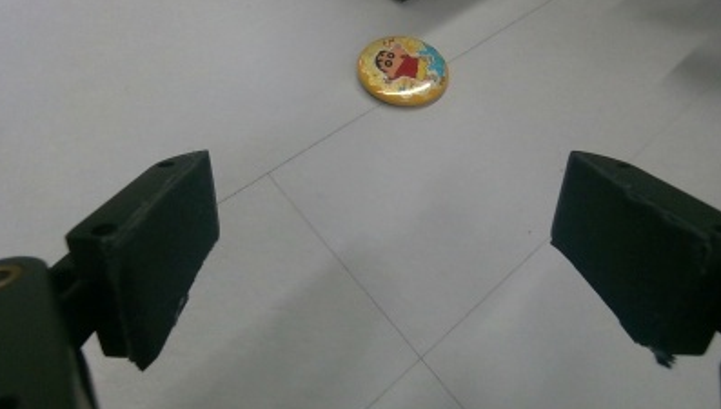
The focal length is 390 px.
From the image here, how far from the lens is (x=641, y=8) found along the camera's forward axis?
0.222 meters

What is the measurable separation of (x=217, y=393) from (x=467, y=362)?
0.081 meters

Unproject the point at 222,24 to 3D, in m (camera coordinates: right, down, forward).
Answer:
(-0.072, -0.094, 0.205)

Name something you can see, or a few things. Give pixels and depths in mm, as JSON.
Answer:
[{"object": "round badge", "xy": [404, 71], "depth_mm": 184}]

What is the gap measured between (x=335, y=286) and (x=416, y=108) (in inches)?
3.58

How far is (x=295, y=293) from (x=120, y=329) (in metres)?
0.076

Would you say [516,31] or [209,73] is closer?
[209,73]

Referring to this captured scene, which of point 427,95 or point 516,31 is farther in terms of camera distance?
point 516,31

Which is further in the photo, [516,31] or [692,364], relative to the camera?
[516,31]

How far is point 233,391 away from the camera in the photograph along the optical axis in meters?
0.121

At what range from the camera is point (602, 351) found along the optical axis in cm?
13.2

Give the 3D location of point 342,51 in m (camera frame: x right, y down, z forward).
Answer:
(-0.009, -0.077, 0.197)

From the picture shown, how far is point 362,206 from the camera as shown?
156mm

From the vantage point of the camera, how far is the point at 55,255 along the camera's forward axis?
0.140m

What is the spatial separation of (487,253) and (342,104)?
0.300 feet

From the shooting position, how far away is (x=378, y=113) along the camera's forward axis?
0.586 feet

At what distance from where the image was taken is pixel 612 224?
0.243 feet

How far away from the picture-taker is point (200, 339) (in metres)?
0.129
